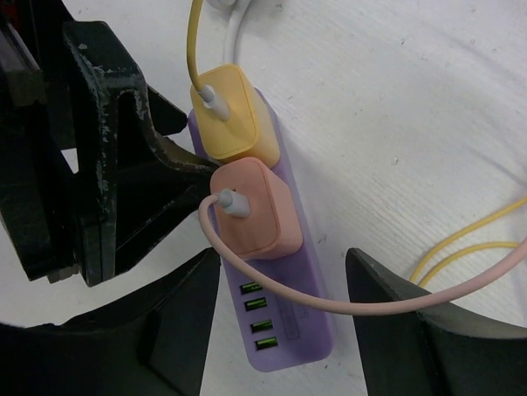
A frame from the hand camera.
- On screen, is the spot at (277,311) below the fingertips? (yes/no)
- Yes.
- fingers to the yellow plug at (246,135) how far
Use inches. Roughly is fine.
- It measures 2 in.
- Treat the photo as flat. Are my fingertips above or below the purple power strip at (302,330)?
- In the photo, the fingertips are above the purple power strip at (302,330).
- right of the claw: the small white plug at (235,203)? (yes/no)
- no
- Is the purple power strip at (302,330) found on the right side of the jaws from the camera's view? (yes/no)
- yes
